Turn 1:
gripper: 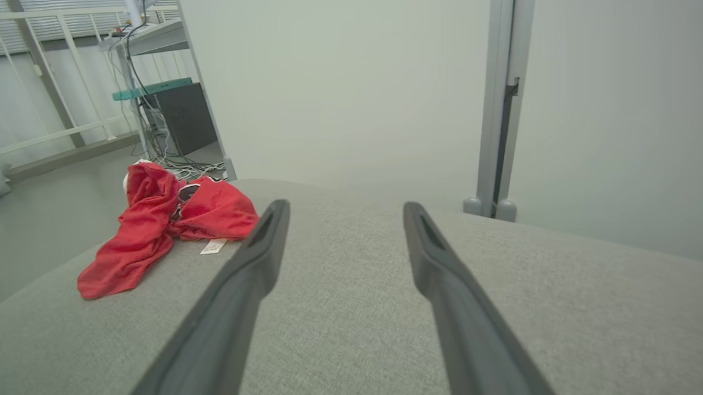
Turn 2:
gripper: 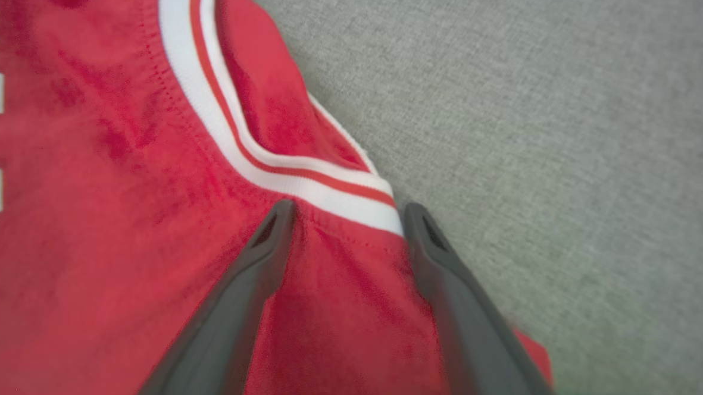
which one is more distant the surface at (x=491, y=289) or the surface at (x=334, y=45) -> the surface at (x=334, y=45)
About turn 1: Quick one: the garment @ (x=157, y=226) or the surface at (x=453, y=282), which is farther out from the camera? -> the garment @ (x=157, y=226)
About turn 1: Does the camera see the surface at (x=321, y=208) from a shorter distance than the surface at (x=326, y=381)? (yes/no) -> no
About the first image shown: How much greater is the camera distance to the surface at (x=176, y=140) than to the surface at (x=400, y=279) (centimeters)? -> 176.9 cm
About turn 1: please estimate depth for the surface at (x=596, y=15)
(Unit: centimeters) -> 42.9 cm
